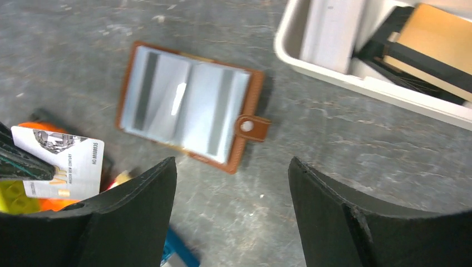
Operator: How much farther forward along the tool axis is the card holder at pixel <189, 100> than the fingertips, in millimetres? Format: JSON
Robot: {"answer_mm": 104}
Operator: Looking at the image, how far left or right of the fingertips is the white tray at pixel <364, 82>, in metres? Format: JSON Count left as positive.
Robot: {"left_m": -0.093}
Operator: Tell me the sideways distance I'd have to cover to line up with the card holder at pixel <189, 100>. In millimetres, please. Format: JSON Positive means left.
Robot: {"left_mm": 45}
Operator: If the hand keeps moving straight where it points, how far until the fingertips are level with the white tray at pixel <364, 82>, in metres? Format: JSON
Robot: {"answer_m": 0.054}
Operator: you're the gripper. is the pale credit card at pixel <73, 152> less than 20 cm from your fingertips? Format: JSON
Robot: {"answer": true}
